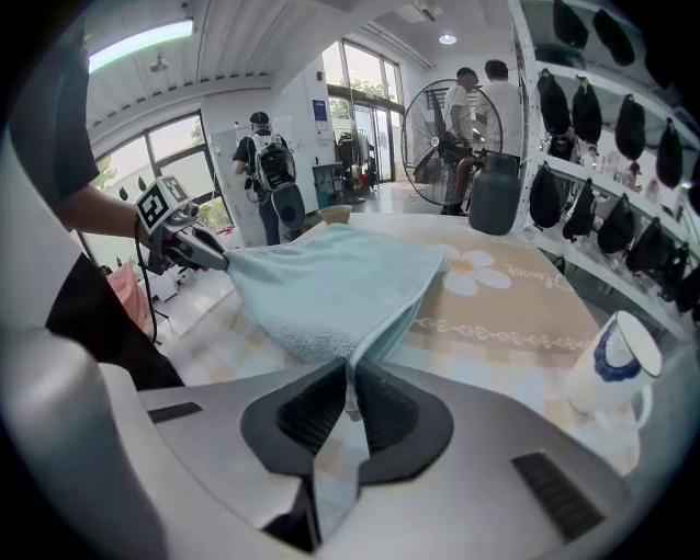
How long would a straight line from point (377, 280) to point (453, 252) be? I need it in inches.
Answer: Roughly 9 in.
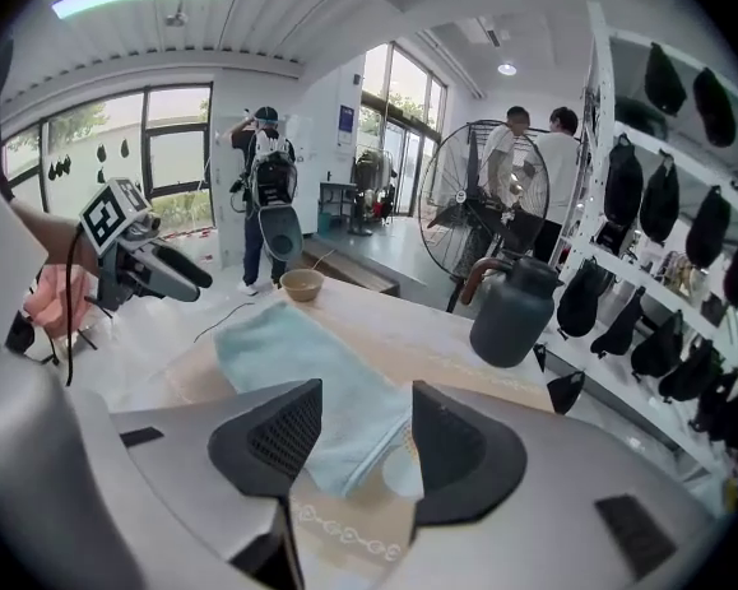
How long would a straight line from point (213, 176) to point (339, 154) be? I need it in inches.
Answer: Roughly 84 in.
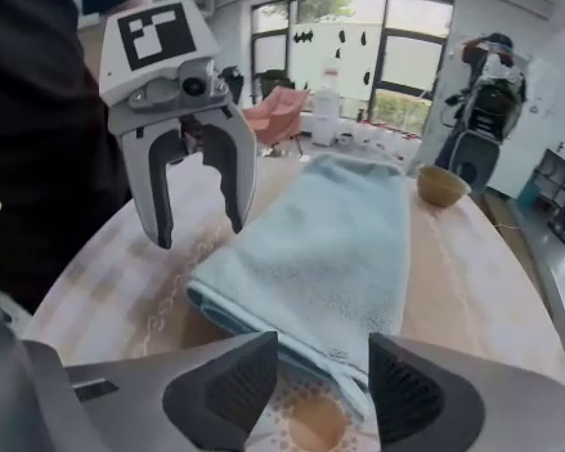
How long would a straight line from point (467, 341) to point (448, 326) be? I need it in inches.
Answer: Roughly 1 in.
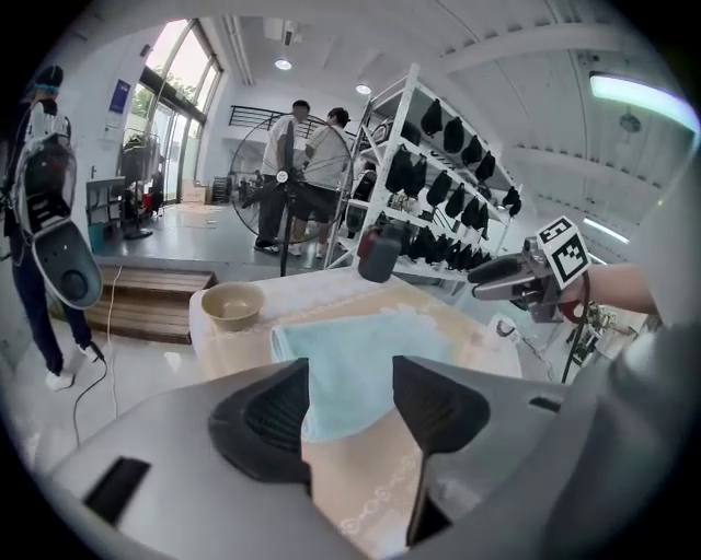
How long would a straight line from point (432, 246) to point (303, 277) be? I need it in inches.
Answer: Roughly 40 in.
